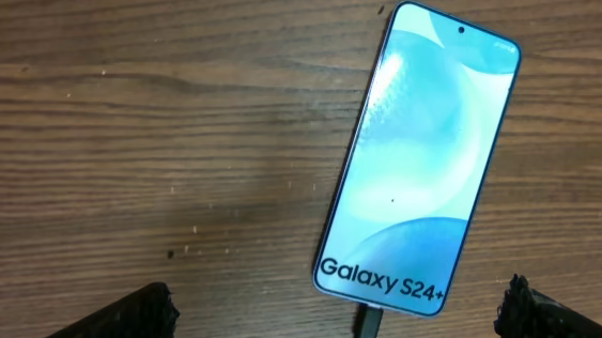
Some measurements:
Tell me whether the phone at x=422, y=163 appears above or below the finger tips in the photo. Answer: Above.
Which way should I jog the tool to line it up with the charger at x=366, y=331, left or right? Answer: Right.
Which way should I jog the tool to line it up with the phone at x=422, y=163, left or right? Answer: Right.
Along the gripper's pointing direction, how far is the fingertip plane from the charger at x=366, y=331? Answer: 6.2 cm.
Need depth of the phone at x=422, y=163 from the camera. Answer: 18.2 cm.
